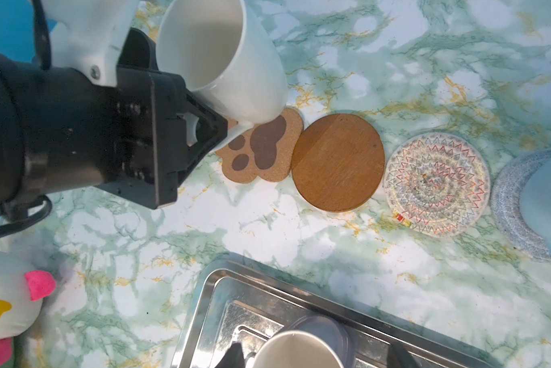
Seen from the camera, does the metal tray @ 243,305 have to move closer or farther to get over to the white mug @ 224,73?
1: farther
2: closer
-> 2
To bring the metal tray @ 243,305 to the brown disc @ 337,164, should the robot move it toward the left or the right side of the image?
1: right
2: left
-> 1
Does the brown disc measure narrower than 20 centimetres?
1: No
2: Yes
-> 2
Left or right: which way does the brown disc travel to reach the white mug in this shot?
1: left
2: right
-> 1
